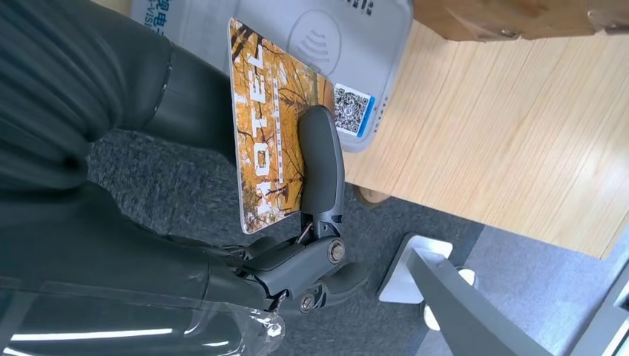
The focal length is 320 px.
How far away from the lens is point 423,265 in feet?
4.901
